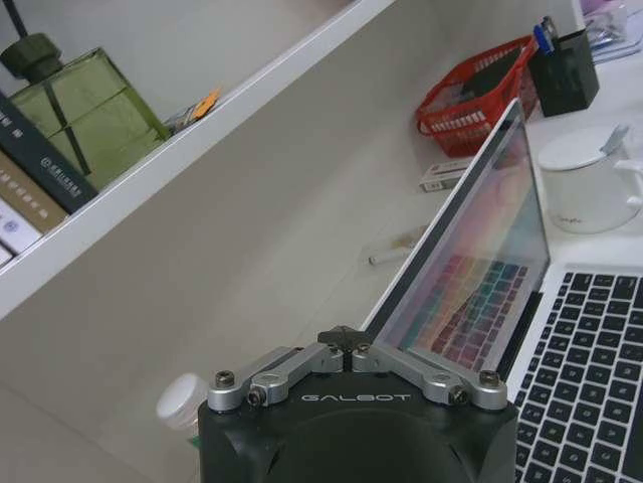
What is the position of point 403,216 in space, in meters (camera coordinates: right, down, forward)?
(0.150, -0.054, 0.727)

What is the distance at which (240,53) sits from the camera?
1.834 feet

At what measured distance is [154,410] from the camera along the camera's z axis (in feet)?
1.585

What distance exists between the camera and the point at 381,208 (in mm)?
750

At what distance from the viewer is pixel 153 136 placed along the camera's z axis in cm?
36.5

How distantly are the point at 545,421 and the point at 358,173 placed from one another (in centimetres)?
49.0

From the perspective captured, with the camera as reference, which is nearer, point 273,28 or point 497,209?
point 497,209

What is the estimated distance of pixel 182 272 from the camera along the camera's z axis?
1.659ft

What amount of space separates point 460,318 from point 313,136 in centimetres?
42.6

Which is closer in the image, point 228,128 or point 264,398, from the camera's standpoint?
point 264,398

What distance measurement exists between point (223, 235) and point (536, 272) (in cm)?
38.7

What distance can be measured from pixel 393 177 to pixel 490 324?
46.5cm

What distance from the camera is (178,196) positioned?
502mm

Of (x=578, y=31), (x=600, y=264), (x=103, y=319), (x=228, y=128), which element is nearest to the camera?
(x=228, y=128)

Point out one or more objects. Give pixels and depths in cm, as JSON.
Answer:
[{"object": "laptop", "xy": [472, 273], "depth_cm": 32.0}]

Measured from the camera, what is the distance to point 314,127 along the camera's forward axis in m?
0.646

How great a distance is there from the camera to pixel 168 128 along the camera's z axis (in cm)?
36.9

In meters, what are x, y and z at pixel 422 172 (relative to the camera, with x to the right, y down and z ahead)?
(0.212, -0.155, 0.828)
